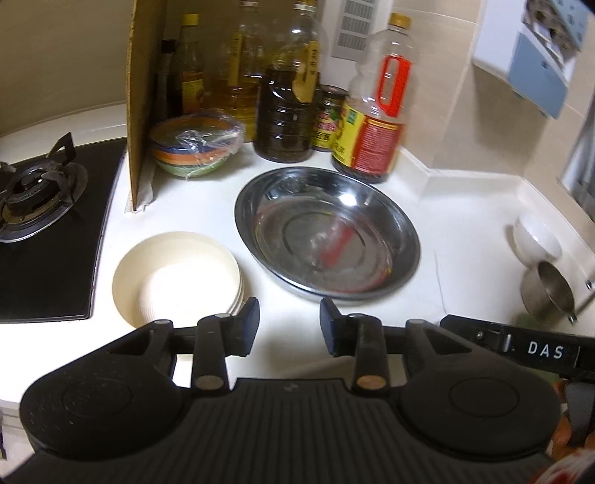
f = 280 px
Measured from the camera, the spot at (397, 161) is 48.4 centimetres away.
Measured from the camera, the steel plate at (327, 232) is 33.7 centimetres away.
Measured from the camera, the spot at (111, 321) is 22.1 centimetres away.
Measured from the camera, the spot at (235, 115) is 47.0 centimetres away.
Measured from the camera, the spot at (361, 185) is 36.9 centimetres away.
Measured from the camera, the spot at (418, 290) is 30.7 centimetres away.
